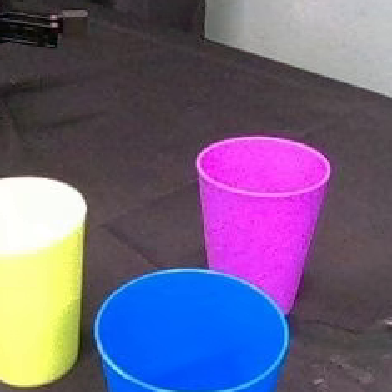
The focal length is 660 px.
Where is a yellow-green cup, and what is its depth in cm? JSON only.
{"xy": [12, 279], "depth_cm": 26.1}
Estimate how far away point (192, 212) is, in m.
0.44
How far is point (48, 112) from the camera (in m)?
0.59
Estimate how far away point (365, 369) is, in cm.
31.2
